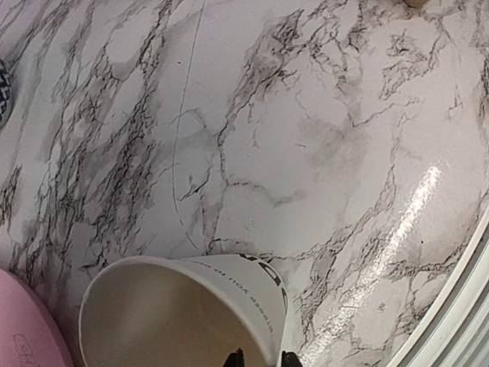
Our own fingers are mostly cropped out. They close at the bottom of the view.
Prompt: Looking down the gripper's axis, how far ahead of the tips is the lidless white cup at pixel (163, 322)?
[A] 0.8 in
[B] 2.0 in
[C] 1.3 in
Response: [B]

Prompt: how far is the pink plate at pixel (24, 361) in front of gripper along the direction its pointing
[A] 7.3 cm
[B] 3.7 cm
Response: [A]

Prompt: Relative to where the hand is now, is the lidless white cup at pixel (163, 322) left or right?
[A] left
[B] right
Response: [A]

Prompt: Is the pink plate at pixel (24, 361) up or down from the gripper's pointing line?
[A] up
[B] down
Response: [B]

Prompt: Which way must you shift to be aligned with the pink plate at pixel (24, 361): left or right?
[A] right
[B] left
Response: [B]

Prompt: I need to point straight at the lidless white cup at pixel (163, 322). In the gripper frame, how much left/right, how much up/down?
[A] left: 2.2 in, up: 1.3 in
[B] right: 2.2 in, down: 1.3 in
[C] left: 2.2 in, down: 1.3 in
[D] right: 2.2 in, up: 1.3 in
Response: [C]

